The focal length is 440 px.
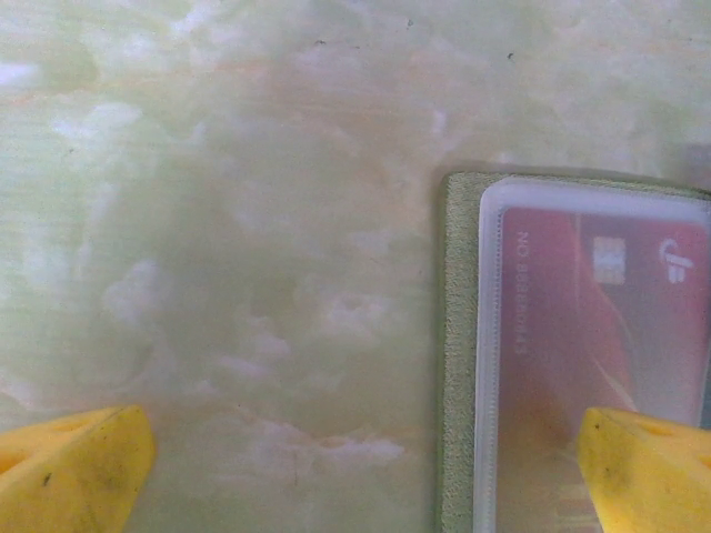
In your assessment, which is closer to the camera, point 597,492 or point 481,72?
point 597,492

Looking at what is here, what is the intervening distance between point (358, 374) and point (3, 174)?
0.303 ft

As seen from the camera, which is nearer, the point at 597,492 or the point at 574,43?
the point at 597,492

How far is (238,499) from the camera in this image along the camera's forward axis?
0.096 m

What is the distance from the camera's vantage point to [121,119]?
0.102 meters

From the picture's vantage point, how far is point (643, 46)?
0.405ft

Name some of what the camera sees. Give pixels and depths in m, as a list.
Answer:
- card holder (456, 366): 0.105 m
- red card (600, 333): 0.107 m

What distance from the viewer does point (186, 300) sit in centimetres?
9.9

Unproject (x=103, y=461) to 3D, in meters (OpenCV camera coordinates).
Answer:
(-0.047, 0.037, 0.081)

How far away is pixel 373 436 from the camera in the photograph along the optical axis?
0.331ft

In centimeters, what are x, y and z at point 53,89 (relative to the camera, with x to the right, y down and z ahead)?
(-7.1, -4.1, 10.1)

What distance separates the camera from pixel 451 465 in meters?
0.102

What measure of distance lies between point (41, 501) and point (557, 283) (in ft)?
0.366

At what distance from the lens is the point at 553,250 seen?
0.354 feet

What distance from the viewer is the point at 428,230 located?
0.109 meters

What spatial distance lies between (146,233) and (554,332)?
10.0cm

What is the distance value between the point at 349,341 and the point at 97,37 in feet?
0.311
